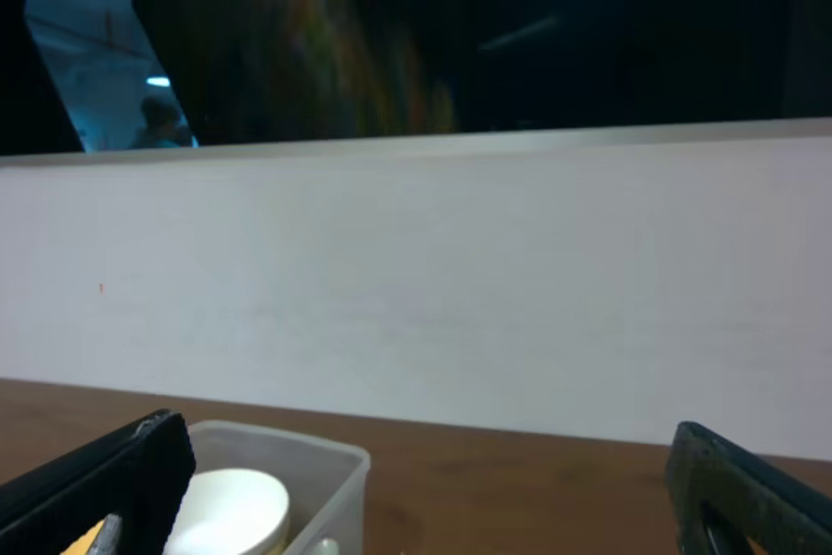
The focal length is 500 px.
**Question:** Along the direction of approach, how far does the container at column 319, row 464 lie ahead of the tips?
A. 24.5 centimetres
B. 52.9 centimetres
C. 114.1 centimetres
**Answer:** A.

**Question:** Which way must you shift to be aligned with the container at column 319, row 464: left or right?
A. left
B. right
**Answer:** A.

